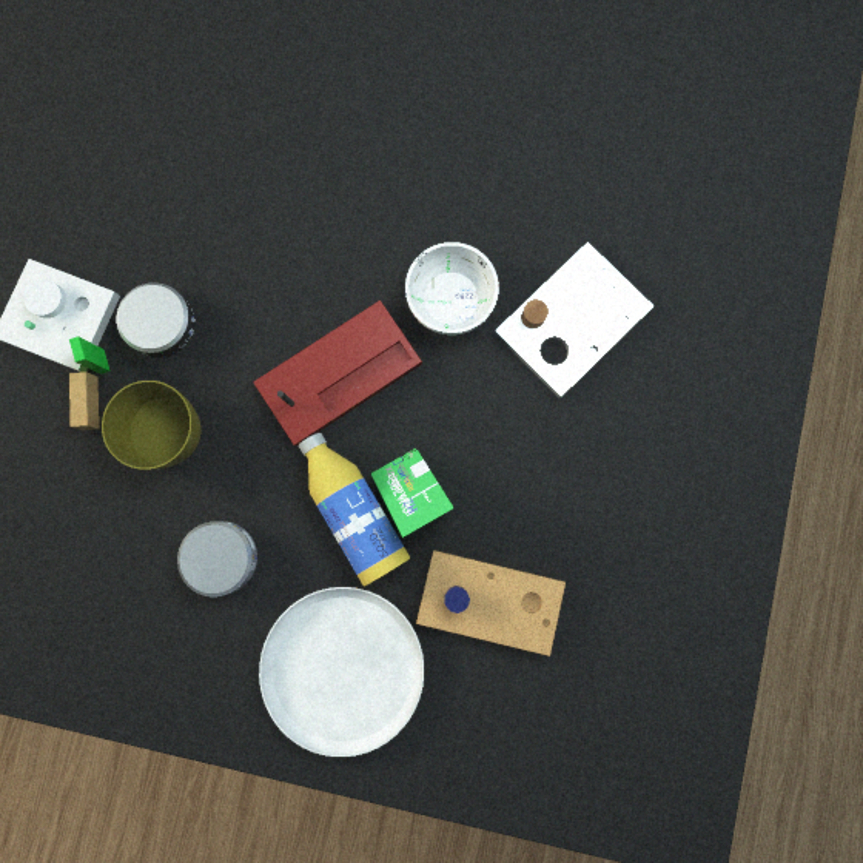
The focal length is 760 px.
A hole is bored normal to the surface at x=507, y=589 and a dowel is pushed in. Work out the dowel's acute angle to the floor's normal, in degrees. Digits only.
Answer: 0
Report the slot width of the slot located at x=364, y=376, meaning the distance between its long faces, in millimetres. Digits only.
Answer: 27
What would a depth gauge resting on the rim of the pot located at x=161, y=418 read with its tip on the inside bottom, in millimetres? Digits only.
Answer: 59
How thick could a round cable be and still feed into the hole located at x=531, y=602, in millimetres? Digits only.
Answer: 24
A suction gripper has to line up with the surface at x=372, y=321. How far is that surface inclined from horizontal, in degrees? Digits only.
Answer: 0
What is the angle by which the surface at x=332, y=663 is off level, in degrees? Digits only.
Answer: 0
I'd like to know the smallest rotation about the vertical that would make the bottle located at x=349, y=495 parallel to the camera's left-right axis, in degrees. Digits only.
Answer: 59
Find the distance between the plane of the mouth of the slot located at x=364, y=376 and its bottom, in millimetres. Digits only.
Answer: 9
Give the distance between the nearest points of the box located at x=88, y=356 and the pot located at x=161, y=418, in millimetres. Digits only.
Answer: 51
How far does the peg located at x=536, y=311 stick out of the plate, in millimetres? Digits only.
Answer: 26
